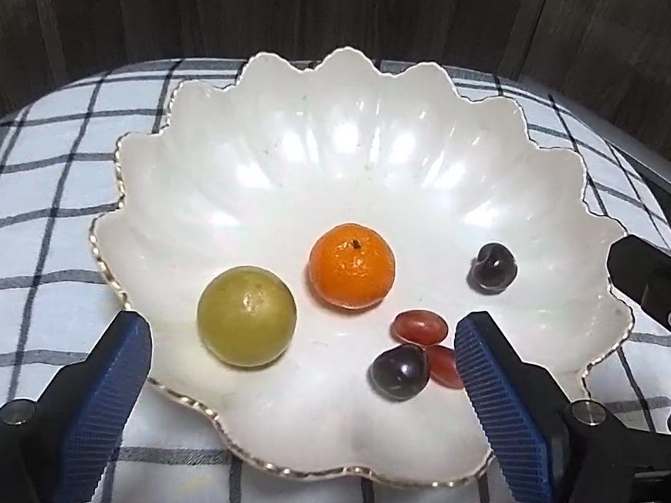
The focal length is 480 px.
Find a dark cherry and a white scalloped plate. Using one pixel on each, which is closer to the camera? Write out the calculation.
Dark cherry: pixel (492, 268), depth ~ 25.8 cm
White scalloped plate: pixel (347, 161), depth ~ 33.3 cm
Depths: 25.8 < 33.3
Answer: dark cherry
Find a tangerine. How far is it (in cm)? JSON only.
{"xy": [351, 265], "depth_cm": 23.7}
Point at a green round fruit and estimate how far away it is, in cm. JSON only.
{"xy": [247, 315], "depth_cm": 20.2}
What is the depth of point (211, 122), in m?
0.29
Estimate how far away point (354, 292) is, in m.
0.24
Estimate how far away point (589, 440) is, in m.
0.06
